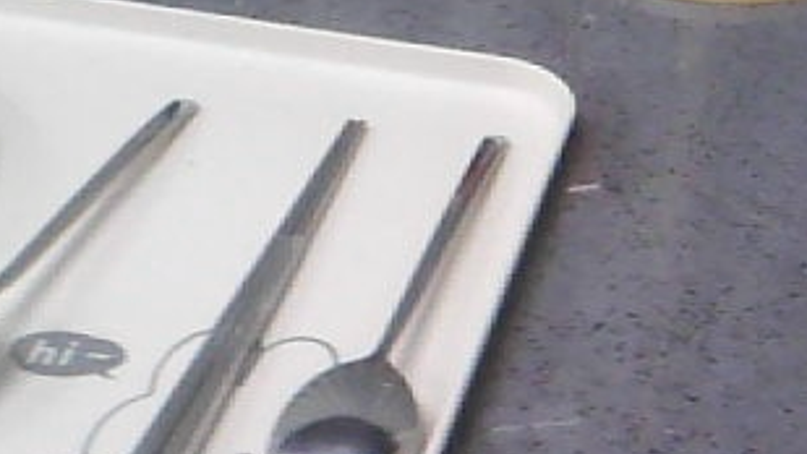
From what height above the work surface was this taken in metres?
0.240 metres
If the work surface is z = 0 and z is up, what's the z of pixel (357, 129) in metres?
0.000 metres
